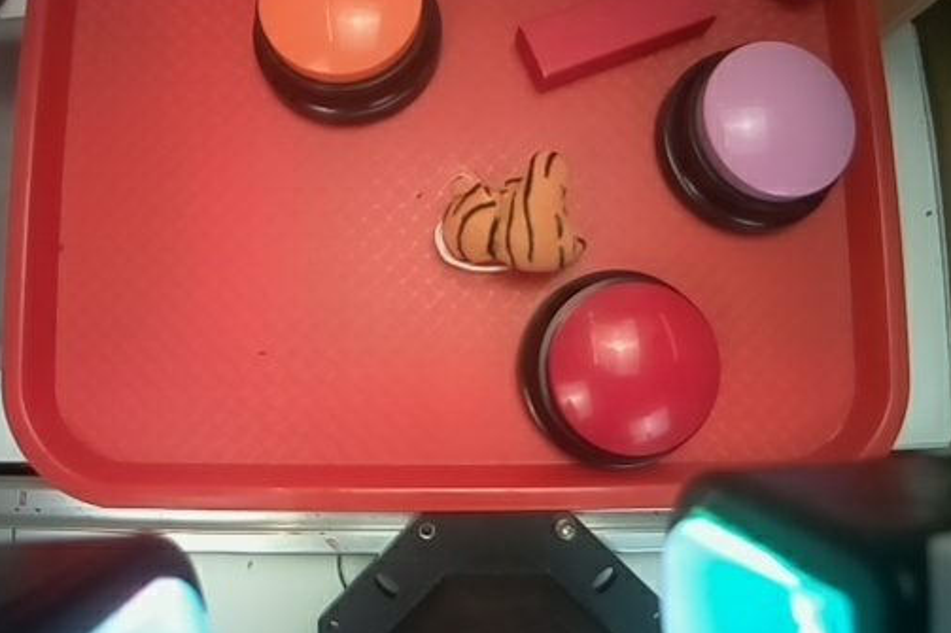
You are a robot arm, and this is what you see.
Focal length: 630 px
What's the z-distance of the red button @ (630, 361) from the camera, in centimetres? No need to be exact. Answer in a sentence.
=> The depth of the red button @ (630, 361) is 25 cm.
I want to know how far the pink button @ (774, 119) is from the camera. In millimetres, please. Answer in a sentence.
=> Seen from the camera, the pink button @ (774, 119) lies at a depth of 258 mm.
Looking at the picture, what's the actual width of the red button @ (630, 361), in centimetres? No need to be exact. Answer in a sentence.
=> The span of the red button @ (630, 361) from edge to edge is 7 cm.
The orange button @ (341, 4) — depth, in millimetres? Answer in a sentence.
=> The distance between the lens and the orange button @ (341, 4) is 259 mm.
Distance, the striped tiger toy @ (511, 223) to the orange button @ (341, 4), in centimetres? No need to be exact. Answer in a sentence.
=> The real-world distance between the striped tiger toy @ (511, 223) and the orange button @ (341, 4) is approximately 12 cm.
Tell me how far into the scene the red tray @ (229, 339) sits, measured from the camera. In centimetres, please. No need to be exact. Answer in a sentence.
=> The red tray @ (229, 339) sits 28 cm from the camera.
